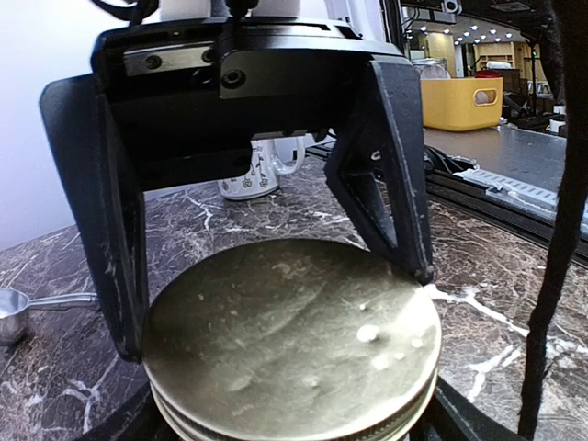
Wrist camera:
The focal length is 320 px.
extra depth of the spot at (444, 128) over the spot at (396, 78) (millimetres): 525
true distance the spot at (196, 306) to the spot at (265, 231) (millimetres): 231
camera range to the spot at (231, 418) (millimetres): 52
farther object (the spot at (31, 367) | the spot at (265, 231)): spot at (265, 231)
camera depth of the spot at (155, 315) (millimetres): 79
depth at the spot at (196, 306) (millimetres): 83
dist the spot at (31, 367) to the spot at (396, 78) (millimetres): 278
